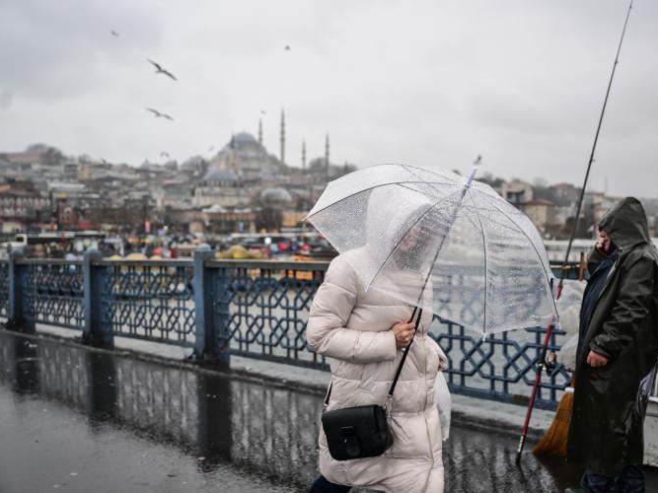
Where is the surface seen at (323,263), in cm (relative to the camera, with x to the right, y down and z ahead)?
(-5, 16, 603)

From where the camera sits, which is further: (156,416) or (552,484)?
(156,416)

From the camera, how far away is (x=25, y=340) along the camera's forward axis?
975cm

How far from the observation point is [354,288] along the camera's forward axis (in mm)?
2848

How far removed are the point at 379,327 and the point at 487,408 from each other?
3643 millimetres

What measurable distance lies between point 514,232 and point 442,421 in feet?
3.44

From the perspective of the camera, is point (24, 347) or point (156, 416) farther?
point (24, 347)

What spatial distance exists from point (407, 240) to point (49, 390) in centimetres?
509

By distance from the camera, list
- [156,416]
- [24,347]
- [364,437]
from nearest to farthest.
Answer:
1. [364,437]
2. [156,416]
3. [24,347]

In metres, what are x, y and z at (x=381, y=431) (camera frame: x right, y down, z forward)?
(0.21, 0.76, 2.73)

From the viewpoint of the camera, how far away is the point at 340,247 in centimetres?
284

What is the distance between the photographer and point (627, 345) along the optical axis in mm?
3153

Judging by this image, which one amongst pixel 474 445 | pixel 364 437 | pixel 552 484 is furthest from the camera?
pixel 474 445

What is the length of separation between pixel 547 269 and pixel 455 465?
1.83 metres

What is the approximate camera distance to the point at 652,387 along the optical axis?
3.99 meters

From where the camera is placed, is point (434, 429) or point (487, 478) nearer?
point (434, 429)

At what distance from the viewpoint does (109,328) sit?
9182mm

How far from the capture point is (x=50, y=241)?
216ft

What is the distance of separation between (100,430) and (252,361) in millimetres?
3327

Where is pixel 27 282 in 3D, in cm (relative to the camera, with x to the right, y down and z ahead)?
(-502, 60, 1106)

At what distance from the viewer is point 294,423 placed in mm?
5317

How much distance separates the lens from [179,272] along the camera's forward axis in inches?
324

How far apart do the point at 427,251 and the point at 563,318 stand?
188 centimetres
